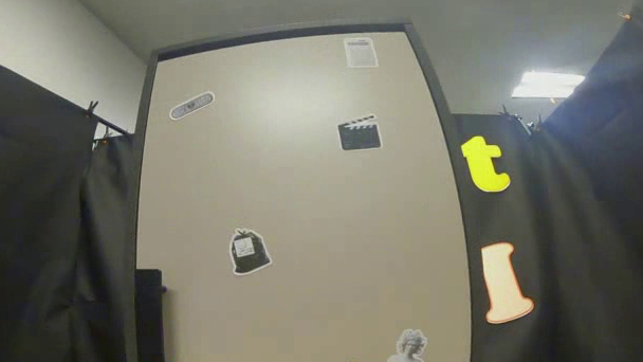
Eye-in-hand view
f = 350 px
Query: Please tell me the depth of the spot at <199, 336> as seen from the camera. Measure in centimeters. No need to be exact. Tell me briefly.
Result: Looking through the camera, the spot at <199, 336> is about 29 cm away.
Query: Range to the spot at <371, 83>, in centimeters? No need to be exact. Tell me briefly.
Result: From the lens, the spot at <371, 83> is about 39 cm away.
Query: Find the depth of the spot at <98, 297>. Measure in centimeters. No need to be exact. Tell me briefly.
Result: The spot at <98, 297> lies at roughly 83 cm from the camera.
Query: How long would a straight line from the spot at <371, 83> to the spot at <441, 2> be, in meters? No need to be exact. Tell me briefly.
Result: Measured point to point, the spot at <371, 83> and the spot at <441, 2> are 2.37 m apart.
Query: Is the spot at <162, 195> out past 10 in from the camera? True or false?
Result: True
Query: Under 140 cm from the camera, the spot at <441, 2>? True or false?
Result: False
